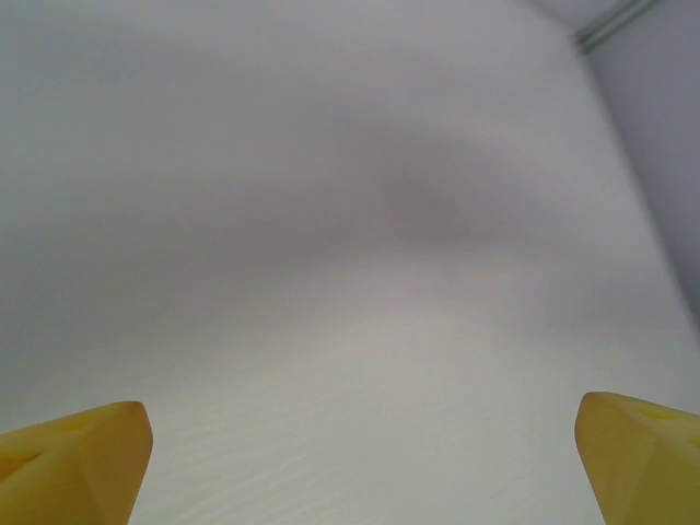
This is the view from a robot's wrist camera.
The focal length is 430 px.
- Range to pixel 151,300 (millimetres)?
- about 194 millimetres
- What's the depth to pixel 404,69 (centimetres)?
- about 38.2 centimetres
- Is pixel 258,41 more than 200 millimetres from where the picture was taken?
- yes
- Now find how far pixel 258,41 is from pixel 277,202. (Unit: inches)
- about 4.7 inches
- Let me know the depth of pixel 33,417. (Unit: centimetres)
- about 15.6 centimetres
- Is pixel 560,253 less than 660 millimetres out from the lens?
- yes
